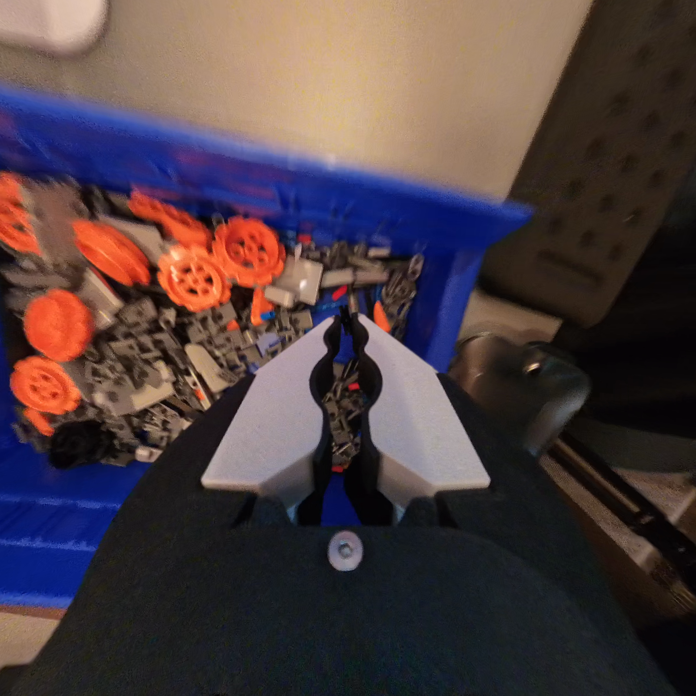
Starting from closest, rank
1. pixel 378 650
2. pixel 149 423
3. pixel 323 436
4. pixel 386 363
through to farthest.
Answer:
pixel 378 650
pixel 323 436
pixel 386 363
pixel 149 423

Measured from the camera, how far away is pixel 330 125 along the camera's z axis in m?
0.178

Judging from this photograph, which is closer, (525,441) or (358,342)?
(358,342)

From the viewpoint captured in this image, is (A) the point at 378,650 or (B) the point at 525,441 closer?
(A) the point at 378,650

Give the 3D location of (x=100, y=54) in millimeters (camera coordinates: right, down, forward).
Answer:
(-137, -162, 162)

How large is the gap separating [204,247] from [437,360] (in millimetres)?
153

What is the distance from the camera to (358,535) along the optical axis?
2.02 inches

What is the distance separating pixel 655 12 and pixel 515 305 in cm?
16.2

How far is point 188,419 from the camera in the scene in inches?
8.69

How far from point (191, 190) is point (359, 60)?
126mm

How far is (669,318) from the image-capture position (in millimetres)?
211

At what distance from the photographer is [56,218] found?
15.4 cm

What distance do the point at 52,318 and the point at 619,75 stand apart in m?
0.344

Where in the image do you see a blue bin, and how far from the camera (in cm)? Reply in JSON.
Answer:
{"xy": [376, 195], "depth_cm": 10.6}

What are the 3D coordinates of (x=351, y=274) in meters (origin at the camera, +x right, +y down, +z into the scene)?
(0.002, -0.047, 0.188)

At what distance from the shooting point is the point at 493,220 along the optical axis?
0.109 meters

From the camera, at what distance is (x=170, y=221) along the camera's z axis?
0.166 metres

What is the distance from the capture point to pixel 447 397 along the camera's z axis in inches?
3.38

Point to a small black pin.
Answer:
[344, 314]
